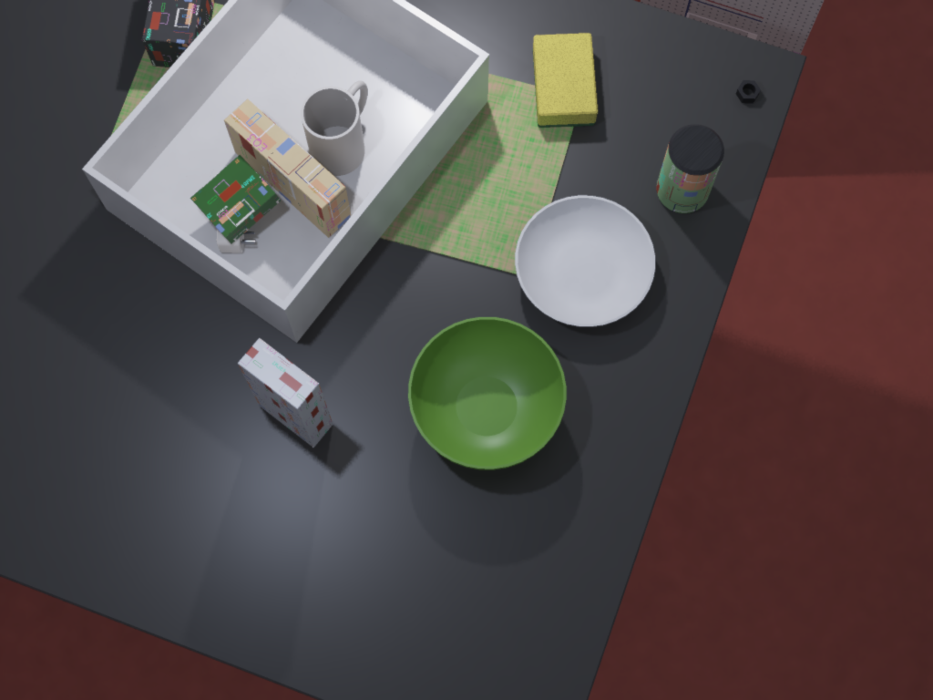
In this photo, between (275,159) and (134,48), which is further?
(134,48)

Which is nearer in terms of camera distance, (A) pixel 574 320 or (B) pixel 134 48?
(A) pixel 574 320

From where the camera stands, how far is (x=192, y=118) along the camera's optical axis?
1.858 m

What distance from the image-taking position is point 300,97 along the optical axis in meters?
1.867

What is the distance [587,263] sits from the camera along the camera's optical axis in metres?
1.796

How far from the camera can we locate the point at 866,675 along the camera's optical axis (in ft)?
8.387

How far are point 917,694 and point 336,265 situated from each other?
1431 mm

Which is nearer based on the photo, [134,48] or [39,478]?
[39,478]

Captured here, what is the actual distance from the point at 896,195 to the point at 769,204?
0.248 meters

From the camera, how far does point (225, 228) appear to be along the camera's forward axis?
174.4 centimetres

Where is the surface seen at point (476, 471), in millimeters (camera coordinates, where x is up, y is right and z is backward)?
(-144, 12, -1724)

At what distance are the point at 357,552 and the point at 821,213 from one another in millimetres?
1475

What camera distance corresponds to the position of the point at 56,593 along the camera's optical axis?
1681 millimetres

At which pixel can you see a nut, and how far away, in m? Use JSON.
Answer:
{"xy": [750, 86], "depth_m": 1.869}

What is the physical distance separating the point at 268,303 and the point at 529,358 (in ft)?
1.035

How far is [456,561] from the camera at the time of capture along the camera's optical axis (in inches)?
66.62

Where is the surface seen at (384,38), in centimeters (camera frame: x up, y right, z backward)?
(40.2, -10.5, -188.7)

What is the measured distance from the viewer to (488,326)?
1.726 meters

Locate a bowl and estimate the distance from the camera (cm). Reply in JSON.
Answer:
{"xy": [487, 393], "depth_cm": 174.9}
